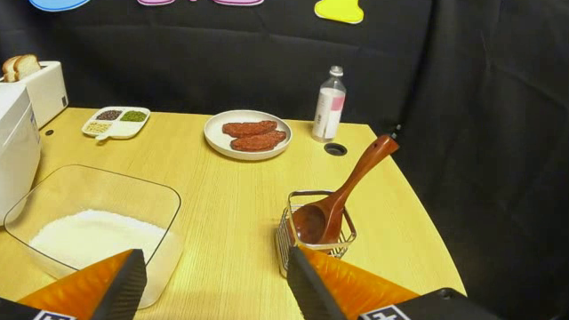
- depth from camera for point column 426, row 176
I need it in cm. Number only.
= 92.5
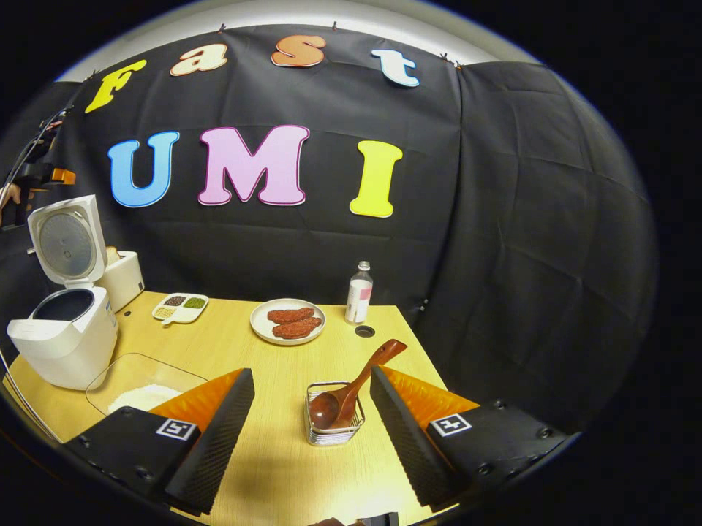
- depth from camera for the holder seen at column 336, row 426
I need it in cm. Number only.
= 23.8
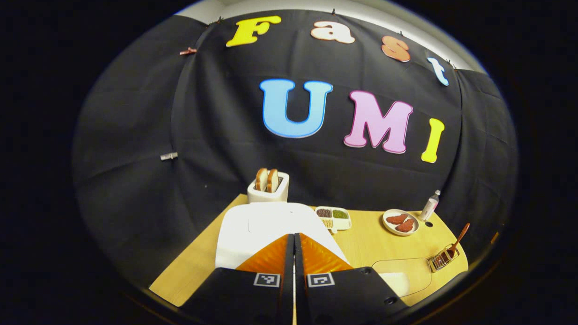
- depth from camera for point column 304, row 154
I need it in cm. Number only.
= 68.3
